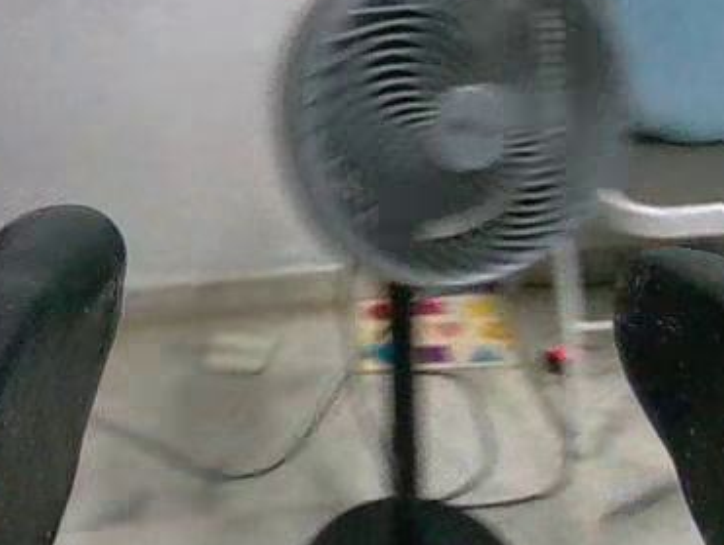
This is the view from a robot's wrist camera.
(1) what depth is the point at column 522, row 159 at
A: 36 centimeters B: 60 centimeters
Solution: B
(2) what depth is the point at column 648, row 293 at
A: 10 centimeters B: 5 centimeters
Solution: A
(3) what depth is the point at column 551, row 110 at
A: 123 centimeters B: 59 centimeters C: 532 centimeters D: 255 centimeters
Solution: B
(4) what depth is the point at column 34, row 428 at
A: 20 centimeters B: 4 centimeters C: 7 centimeters D: 12 centimeters
Solution: C
(5) what depth is the point at column 635, row 315 at
A: 10 centimeters B: 3 centimeters C: 5 centimeters D: 19 centimeters
Solution: A
(6) what depth is the point at column 377, row 206 at
A: 35 centimeters B: 58 centimeters
Solution: B
